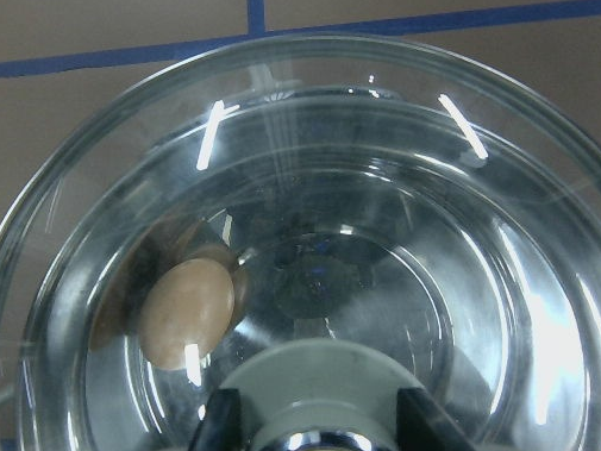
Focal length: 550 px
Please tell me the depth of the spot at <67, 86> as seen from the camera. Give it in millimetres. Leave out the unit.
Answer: 328
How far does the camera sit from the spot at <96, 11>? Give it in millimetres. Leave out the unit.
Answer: 323
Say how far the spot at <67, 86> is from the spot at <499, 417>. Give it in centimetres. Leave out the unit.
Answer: 30.0
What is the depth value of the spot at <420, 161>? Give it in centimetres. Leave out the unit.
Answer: 24.0
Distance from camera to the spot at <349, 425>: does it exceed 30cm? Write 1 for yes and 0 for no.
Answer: 0
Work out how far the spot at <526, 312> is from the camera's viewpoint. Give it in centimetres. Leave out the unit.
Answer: 25.4
